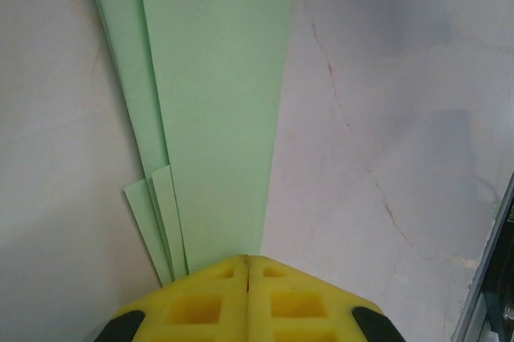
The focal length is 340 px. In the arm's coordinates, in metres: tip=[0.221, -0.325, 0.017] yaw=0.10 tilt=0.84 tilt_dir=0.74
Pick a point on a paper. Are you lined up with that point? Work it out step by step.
Paper: pixel (218, 1)
Going straight down, the gripper lands at: (239, 270)
Gap right in the picture ≈ -0.010 m
Gap up in the picture ≈ 0.074 m
Picture right, in the arm's axes = (cos(yaw), sin(yaw)) = (cos(0.10), sin(0.10)) = (0.995, 0.100)
Picture up, in the arm's axes = (-sin(yaw), cos(yaw)) = (-0.100, 0.995)
Move = gap right * picture right + gap up * picture up = -0.010 * (0.995, 0.100) + 0.074 * (-0.100, 0.995) = (-0.017, 0.073) m
New position = tip + move = (0.221, -0.325) + (-0.017, 0.073) = (0.204, -0.252) m
Distance to move = sqrt((-0.017)^2 + 0.073^2) = 0.075 m
Lined up (within 0.02 m)? 0.075 >= 0.02, so no
